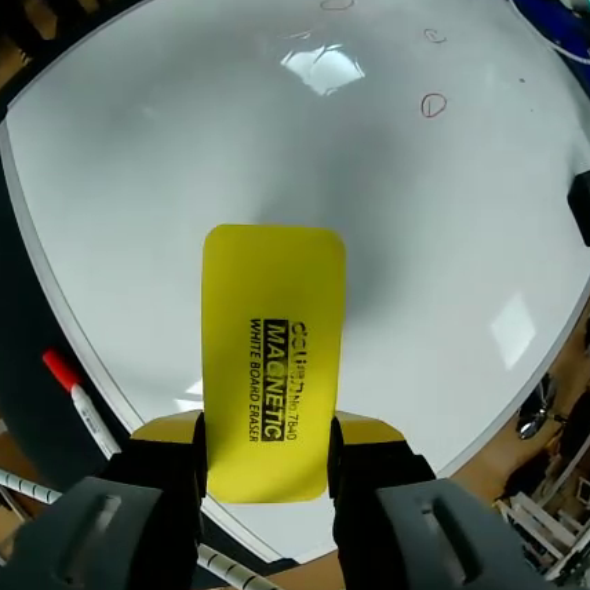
If a cord tied at the lens exactly reached the yellow eraser located at column 275, row 279, would it be too short for the marker located at column 62, row 372?
yes
If you crop this photo a little at a time from the top edge, which of the marker located at column 62, row 372 or the yellow eraser located at column 275, row 279 gets cut off first?
the yellow eraser
If we want the marker located at column 62, row 372 and the yellow eraser located at column 275, row 279 less likely to touch, which way should the yellow eraser located at column 275, row 279 be nudged sideways in the picture, left or right?
right
Someone ordered these by distance from the lens, farthest first: the marker located at column 62, row 372, then the yellow eraser located at column 275, row 279. Is that correct or wrong?
correct
Does nudging the marker located at column 62, row 372 on its left side, as the camera sees it, move it closer or farther, relative to the yellow eraser located at column 275, row 279?
closer
